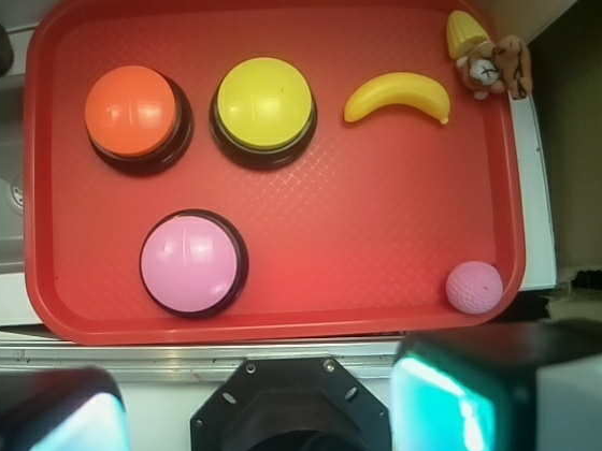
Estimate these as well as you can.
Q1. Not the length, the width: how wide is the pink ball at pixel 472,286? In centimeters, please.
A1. Just about 4.2 centimeters.

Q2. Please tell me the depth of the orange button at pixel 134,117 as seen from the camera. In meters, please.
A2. It's 0.264 meters away.

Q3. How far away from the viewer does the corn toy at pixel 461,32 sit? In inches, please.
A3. It's roughly 11.0 inches from the lens.

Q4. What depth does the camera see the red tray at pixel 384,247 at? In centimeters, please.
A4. Approximately 29.6 centimeters.

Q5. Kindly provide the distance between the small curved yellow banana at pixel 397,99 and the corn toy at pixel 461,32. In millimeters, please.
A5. Close to 85 millimeters.

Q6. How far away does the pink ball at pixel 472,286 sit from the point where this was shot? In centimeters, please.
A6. That's 26.6 centimeters.

